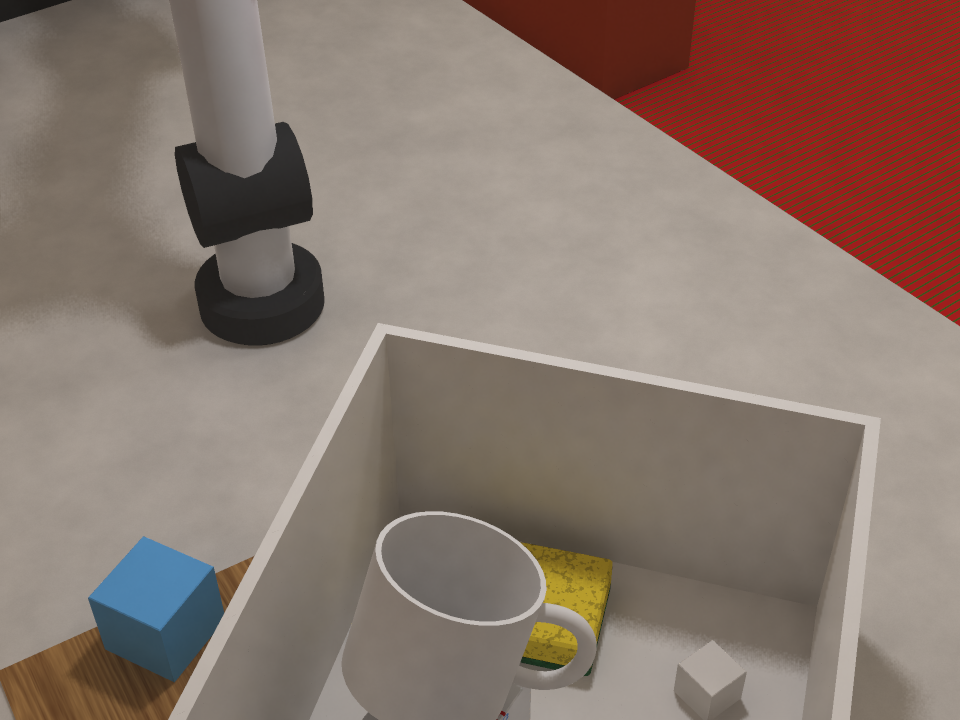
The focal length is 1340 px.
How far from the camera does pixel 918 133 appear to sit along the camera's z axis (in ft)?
8.292

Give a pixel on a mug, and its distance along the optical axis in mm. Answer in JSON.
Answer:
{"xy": [441, 650], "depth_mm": 654}

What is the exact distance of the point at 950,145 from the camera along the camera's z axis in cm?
249.7

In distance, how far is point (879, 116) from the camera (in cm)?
257.2

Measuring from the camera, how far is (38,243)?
115.9cm

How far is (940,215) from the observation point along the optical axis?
2.337m

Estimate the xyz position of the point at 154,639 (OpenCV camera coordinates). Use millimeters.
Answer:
(-195, 168, 802)

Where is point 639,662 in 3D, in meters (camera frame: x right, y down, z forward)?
(0.099, 0.188, 0.832)

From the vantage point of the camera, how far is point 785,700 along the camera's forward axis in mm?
811

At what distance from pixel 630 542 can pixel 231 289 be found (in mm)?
385

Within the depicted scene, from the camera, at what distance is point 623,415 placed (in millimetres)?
798

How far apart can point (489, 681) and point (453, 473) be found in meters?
0.223

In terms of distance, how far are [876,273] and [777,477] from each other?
386mm

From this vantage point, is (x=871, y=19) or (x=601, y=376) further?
(x=871, y=19)

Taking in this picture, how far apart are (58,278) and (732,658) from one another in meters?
0.649

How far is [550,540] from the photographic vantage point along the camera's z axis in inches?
35.20

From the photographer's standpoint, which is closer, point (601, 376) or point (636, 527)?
point (601, 376)

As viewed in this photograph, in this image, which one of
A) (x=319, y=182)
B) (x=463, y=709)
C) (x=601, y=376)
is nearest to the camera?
(x=463, y=709)
